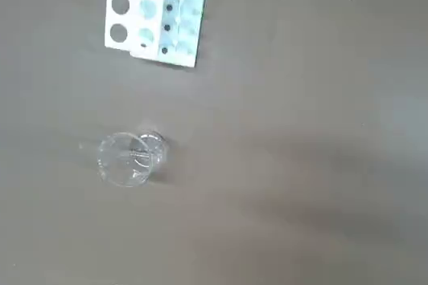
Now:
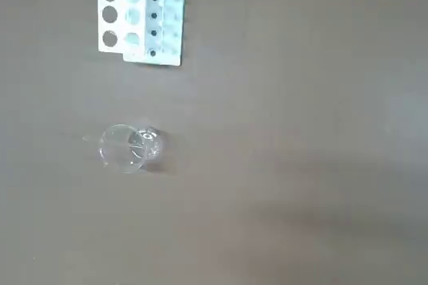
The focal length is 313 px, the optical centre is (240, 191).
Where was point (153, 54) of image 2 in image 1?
[164, 51]
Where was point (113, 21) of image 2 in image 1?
[124, 12]
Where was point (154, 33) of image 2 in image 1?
[167, 28]
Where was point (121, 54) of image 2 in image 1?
[128, 52]
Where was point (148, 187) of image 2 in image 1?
[147, 198]
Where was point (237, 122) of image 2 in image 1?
[253, 136]
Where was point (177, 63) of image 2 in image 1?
[191, 64]
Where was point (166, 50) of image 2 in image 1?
[180, 49]
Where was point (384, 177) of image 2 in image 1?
[404, 207]
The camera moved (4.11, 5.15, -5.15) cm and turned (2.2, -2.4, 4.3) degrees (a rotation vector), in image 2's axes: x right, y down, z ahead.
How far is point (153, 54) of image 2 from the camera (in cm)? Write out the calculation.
Match in image 1: (164, 51)
Lens distortion: small
Without the rotation = (164, 51) rotated by (-2.2, 2.4, -4.3) degrees = (169, 72)
Shift in y = 72 − 54 = 18 px
Pixels from centre = 72 − 191 = -119 px
Depth = (focal length × move down − pixels from centre × move ahead) / shift = (313 × 5.15 − (-119) × (-5.15)) / 18 = (1611.95 − 612.85) / 18 = 999.1 / 18 = 55.5 cm
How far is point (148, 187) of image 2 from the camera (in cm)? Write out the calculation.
Match in image 1: (147, 198)
Lens distortion: small
Without the rotation = (147, 198) rotated by (-2.2, 2.4, -4.3) degrees = (162, 216)
Shift in y = 216 − 187 = 29 px
Pixels from centre = 216 − 191 = 25 px
Depth = (focal length × move down − pixels from centre × move ahead) / shift = (313 × 5.15 − 25 × (-5.15)) / 29 = (1611.95 − (-128.75)) / 29 = 1740.7 / 29 = 60.0 cm
